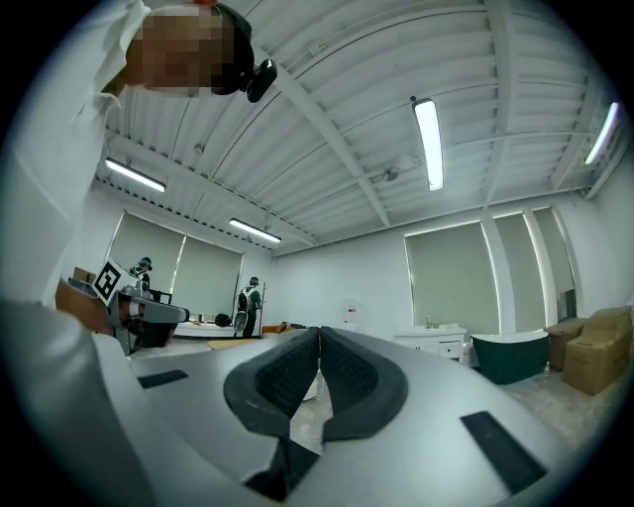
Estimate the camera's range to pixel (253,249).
4.70 m
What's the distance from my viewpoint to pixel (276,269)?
4.91 m
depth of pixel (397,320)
2.48 m
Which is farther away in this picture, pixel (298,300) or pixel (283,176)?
Pixel (298,300)
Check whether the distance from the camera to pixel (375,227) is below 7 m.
Yes
